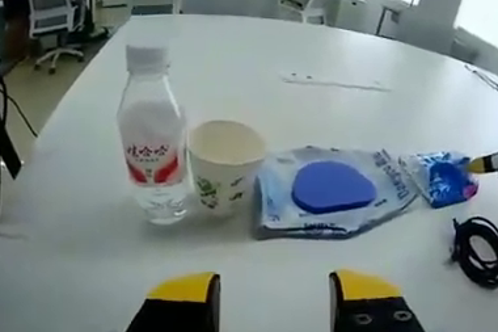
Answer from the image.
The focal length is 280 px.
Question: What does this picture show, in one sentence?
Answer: It shows a robot gripper's view of a white table with a bottle, a paper cup, some soft packets and a black cable on it.

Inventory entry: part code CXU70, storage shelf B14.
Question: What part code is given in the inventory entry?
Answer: CXU70

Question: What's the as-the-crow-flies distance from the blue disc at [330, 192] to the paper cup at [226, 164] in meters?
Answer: 0.145 m

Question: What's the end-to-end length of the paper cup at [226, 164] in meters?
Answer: 0.091 m

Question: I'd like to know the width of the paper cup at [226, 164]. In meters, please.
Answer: 0.060 m

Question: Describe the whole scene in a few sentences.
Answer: A white table holds a clear plastic bottle with a red and white label, a paper cup with a green print, and a pale blue and white packet with a blue rounded object on top. To the right are a smaller shiny blue packet and a coiled black cable, and two yellow and black gripper fingers show at the bottom edge. Office chairs stand on the floor in the background.

